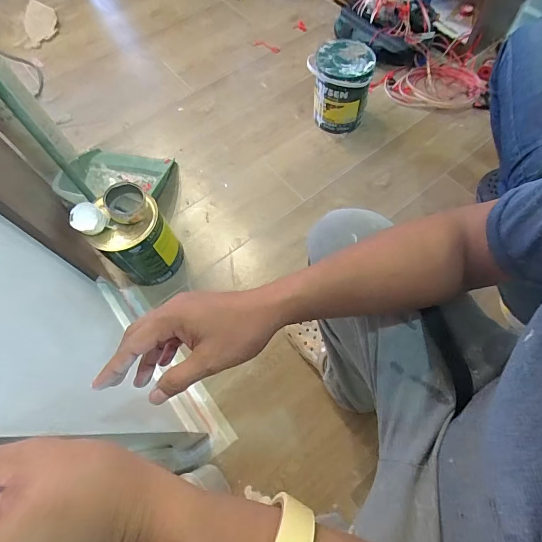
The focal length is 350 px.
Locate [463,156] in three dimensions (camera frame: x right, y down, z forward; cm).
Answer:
(61.4, -36.7, 106.9)

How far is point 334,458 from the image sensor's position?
77.0 cm

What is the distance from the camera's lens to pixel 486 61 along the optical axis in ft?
3.946

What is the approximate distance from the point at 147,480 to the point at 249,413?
58.6 cm

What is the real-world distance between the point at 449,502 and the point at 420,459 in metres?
0.056

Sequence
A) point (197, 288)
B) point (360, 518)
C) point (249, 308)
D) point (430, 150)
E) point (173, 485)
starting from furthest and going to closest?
point (430, 150)
point (197, 288)
point (360, 518)
point (249, 308)
point (173, 485)

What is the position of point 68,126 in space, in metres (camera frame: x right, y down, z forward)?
(-0.678, -0.490, 1.216)

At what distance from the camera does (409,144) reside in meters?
1.090

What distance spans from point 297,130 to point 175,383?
1030 millimetres

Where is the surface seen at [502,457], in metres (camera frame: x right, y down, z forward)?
(0.185, 0.148, 0.276)

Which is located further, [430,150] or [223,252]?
[430,150]

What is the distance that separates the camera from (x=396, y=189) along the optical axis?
101.4 cm

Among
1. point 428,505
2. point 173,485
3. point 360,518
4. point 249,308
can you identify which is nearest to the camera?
point 173,485

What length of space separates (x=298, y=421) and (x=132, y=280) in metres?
0.557

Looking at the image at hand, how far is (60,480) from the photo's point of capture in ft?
0.724

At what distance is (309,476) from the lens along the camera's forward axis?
76.4 cm

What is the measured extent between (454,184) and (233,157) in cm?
68.0

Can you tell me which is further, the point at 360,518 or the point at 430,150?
the point at 430,150

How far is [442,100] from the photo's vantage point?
1122 mm

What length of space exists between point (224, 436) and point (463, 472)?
57.1 centimetres

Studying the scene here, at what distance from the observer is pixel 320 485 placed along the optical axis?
2.480 feet

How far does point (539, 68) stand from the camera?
59.1 centimetres

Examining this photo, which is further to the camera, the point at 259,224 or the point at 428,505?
the point at 259,224
